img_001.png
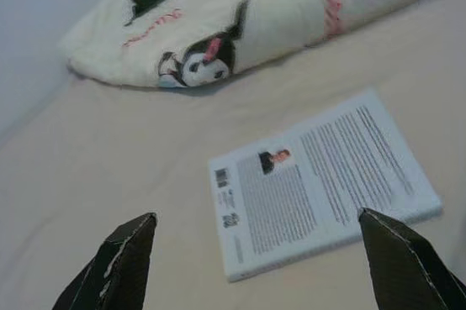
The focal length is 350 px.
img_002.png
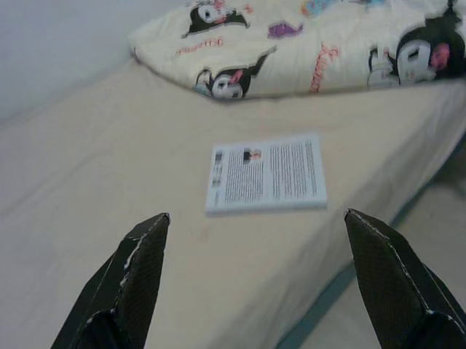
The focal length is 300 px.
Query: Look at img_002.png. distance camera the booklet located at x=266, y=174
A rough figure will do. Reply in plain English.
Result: 0.52 m or so.
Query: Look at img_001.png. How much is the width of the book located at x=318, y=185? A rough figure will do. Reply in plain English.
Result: I'd estimate 0.20 m.
